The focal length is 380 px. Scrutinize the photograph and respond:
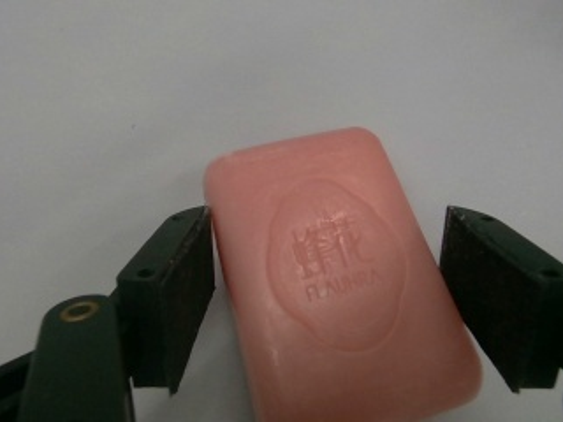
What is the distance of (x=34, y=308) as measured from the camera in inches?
4.43

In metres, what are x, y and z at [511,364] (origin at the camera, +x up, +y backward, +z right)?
(-0.028, -0.069, 0.042)

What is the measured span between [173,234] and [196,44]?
107mm

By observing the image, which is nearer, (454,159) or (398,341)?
(398,341)

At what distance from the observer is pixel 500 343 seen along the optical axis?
7.2cm

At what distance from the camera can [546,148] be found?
14.2 cm

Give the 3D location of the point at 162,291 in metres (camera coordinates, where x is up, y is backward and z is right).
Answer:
(-0.014, -0.066, -0.020)

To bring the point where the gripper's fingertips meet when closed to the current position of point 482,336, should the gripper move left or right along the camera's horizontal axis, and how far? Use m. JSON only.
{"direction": "right", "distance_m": 0.030}

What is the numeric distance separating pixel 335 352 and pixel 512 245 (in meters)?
0.04

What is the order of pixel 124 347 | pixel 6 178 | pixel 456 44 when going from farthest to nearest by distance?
pixel 456 44 → pixel 6 178 → pixel 124 347

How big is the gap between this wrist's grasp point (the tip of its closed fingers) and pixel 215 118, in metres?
0.06

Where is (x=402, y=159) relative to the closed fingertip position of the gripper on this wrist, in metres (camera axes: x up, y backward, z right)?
(0.026, -0.025, 0.033)

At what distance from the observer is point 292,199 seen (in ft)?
0.33

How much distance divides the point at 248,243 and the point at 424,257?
0.04 metres

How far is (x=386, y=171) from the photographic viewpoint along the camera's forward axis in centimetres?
10.4

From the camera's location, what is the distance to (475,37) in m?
0.17

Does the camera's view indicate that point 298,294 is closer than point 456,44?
Yes

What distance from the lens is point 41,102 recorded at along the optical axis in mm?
143

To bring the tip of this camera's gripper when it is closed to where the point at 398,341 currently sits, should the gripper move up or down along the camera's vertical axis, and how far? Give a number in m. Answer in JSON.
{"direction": "down", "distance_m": 0.022}

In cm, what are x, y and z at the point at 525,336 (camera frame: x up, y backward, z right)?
(-2.2, -6.5, 4.2)

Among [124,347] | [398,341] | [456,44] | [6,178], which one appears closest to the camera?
[124,347]

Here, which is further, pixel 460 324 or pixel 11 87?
pixel 11 87

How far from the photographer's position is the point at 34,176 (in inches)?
5.14

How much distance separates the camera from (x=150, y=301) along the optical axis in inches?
2.57

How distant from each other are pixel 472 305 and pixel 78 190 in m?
0.12

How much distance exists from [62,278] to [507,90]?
17.7 centimetres
